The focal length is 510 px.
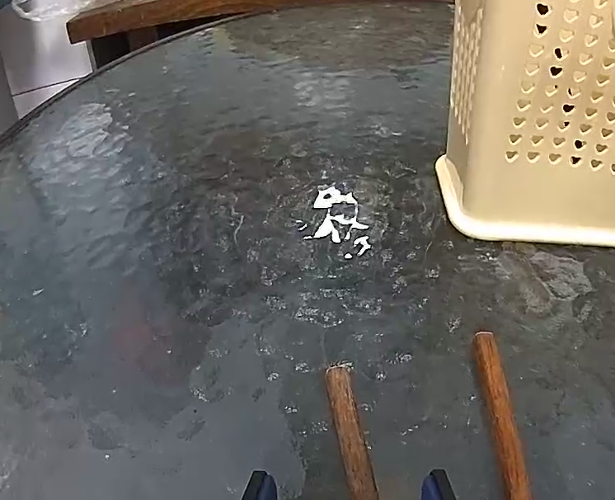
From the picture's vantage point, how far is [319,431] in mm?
136

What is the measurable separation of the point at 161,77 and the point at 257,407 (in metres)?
0.298

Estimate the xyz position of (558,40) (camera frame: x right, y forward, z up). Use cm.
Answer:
(7.6, 13.7, 7.0)

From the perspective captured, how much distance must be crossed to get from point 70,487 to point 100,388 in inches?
1.40

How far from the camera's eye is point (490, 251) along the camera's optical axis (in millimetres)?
190

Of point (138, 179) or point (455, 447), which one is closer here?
point (455, 447)

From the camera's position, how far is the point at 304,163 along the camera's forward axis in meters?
0.245

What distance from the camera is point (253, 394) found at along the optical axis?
0.147m

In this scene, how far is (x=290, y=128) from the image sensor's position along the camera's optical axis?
275mm

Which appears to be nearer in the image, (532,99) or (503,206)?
(532,99)

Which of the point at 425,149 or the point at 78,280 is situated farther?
the point at 425,149

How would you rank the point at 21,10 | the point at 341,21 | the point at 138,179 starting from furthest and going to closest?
the point at 21,10 → the point at 341,21 → the point at 138,179

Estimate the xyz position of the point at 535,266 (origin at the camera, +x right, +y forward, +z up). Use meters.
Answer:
(0.088, 0.183, -0.004)

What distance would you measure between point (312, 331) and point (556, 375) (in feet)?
0.268

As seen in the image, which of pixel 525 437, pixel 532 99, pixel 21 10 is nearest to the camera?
pixel 525 437

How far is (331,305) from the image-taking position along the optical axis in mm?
173

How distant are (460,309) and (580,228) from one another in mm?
71

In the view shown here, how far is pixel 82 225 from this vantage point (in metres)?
0.222

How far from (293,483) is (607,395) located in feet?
0.338

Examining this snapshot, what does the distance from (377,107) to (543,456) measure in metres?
0.223

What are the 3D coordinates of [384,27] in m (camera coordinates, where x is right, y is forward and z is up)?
(0.065, 0.431, 0.207)

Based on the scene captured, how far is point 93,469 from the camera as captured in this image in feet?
0.427

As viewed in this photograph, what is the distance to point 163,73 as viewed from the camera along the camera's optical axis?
369 mm
